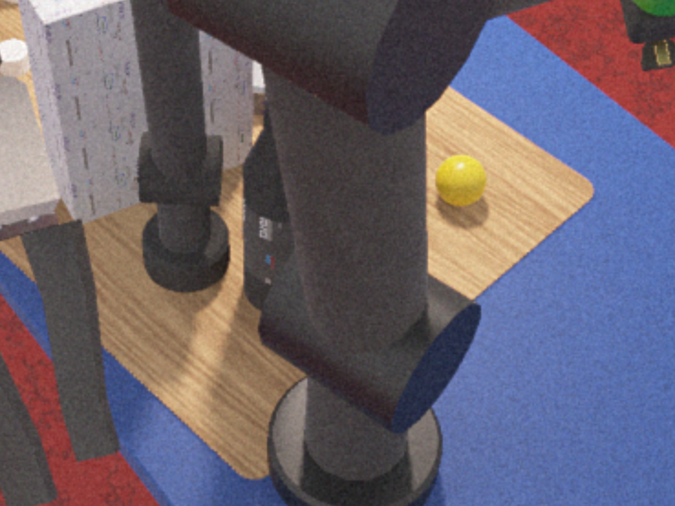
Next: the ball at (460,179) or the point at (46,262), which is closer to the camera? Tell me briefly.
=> The point at (46,262), by the look of it.
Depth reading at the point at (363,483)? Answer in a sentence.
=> That's 860 mm.
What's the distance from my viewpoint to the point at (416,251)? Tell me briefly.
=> Somewhere near 659 mm.
